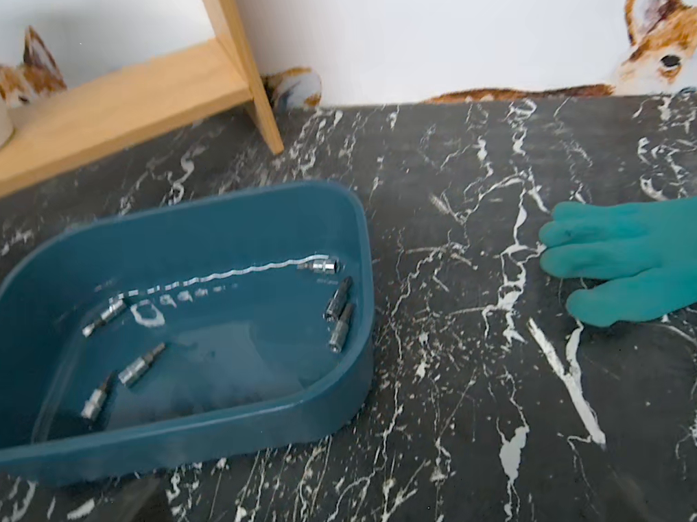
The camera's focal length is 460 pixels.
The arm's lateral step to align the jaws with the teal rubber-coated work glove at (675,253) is 19 centimetres right.
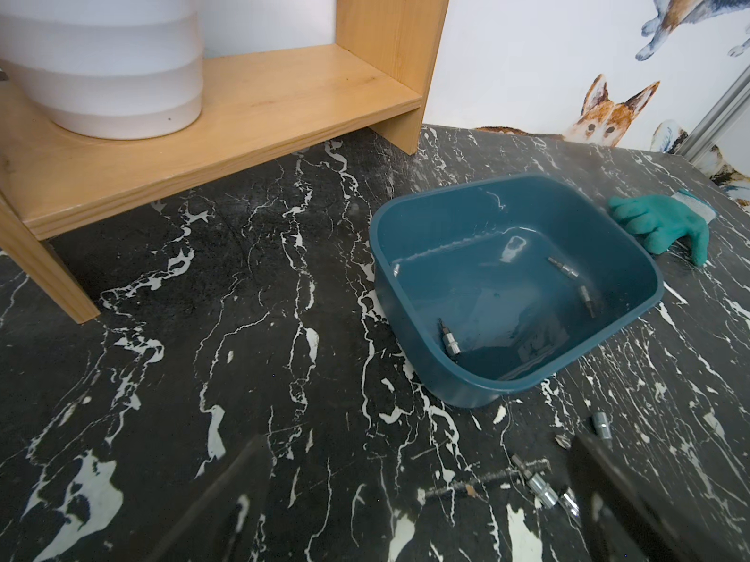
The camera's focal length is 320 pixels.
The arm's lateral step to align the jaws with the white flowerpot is 17 centimetres left.
